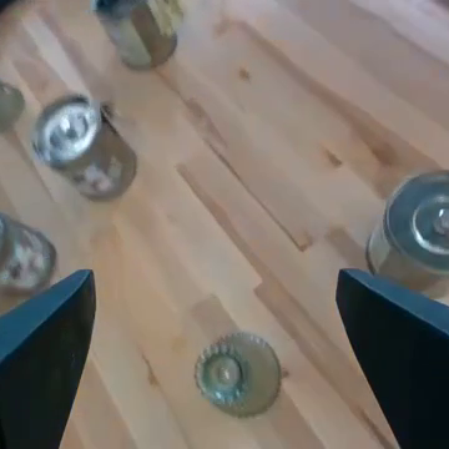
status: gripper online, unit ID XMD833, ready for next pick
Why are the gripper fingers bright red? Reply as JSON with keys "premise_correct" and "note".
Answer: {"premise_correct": false, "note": "The gripper fingers are dark, close to black, not bright red."}
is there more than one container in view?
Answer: yes, several
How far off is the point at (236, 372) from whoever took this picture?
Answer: 0.275m
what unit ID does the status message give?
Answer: The unit ID is XMD833.
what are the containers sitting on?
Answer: a light wooden surface
